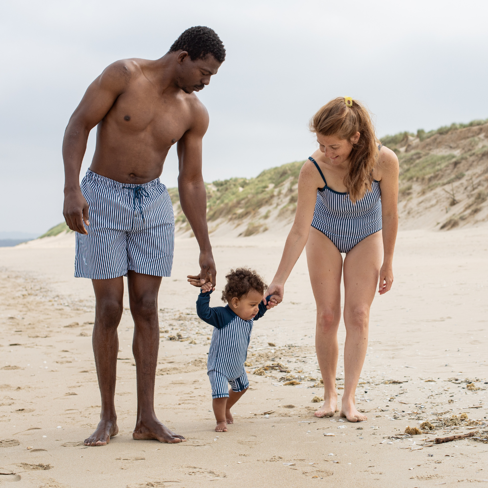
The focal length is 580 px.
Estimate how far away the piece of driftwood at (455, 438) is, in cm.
267.0
